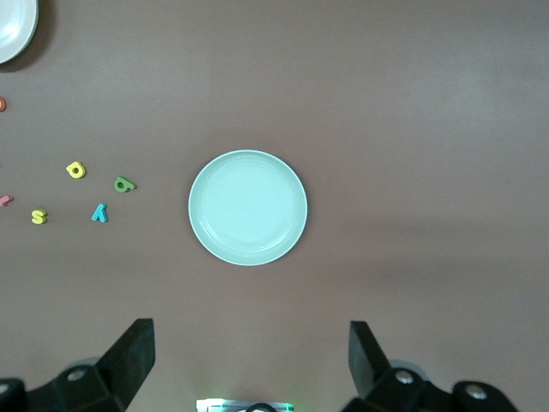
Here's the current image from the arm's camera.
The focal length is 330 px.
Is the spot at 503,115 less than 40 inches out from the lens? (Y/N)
Y.
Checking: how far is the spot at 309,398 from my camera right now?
About 25.8 inches.
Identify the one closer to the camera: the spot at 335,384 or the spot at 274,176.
The spot at 274,176.
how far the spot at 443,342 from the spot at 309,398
About 11.1 inches.
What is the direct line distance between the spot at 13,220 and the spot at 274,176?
About 18.6 inches.
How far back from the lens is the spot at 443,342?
About 24.6 inches.
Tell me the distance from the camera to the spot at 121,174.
About 22.4 inches.
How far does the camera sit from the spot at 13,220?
About 23.1 inches.
